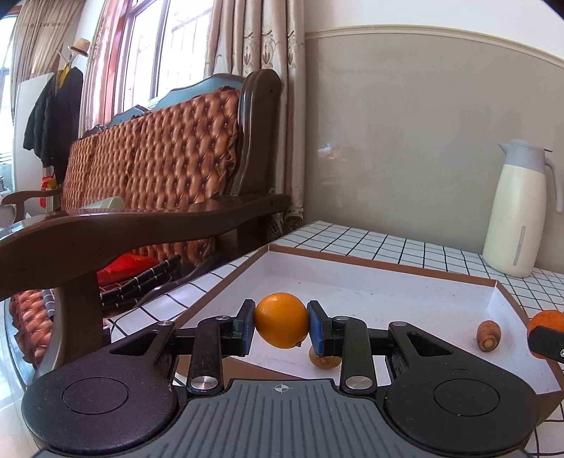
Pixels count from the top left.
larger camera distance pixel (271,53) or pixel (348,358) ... pixel (271,53)
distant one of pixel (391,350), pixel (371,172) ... pixel (371,172)
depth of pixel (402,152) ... 57.0 centimeters
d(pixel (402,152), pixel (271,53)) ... 45.1 centimeters
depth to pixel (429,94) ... 49.1 centimeters
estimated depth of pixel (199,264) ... 56.6 centimeters
